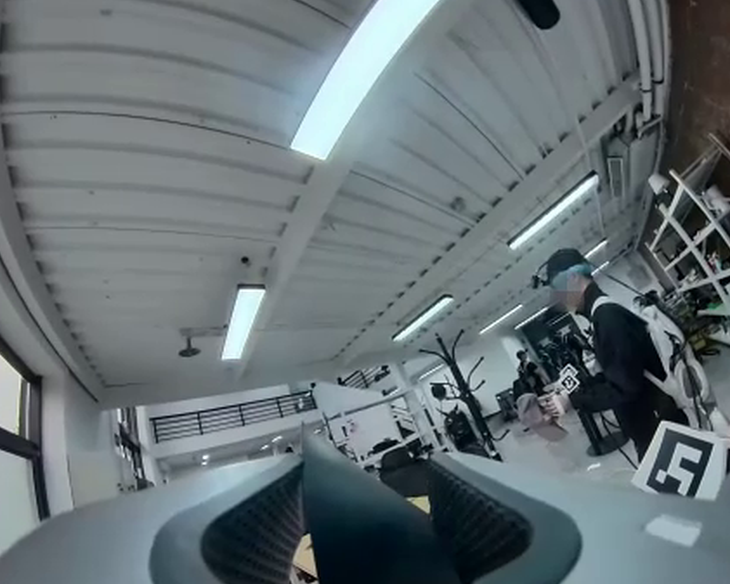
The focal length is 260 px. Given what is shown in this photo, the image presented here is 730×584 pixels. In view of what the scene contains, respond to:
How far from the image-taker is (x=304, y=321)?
322.9 cm

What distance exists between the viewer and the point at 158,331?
2.221 m

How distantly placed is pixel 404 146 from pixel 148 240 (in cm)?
184.6

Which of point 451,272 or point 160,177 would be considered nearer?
point 160,177

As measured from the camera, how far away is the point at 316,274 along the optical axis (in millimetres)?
2567

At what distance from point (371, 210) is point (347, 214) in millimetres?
211

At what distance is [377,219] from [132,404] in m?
3.815

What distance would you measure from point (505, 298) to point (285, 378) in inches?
184.91

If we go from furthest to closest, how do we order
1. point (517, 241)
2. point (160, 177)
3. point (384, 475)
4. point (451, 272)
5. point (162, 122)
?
point (451, 272) → point (517, 241) → point (384, 475) → point (160, 177) → point (162, 122)

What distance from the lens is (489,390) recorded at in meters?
4.756

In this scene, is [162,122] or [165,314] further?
[165,314]

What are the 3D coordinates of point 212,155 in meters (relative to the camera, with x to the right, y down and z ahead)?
(-0.840, -0.784, 1.286)

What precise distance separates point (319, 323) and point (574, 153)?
347.5 centimetres

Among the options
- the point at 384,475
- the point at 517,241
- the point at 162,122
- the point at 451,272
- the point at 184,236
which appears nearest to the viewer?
the point at 162,122

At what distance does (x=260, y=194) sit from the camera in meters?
1.634

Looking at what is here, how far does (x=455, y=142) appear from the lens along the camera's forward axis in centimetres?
180.6

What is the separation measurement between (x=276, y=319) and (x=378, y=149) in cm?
210.9

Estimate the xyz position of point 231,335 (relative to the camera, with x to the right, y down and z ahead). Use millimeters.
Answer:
(-1178, 361, 2137)

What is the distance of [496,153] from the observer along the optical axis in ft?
6.580

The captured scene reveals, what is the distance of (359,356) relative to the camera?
460.1cm

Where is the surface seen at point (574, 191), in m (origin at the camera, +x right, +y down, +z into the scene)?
(2.118, -1.092, 2.207)

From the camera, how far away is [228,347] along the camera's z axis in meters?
2.278

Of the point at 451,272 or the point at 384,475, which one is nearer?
the point at 384,475
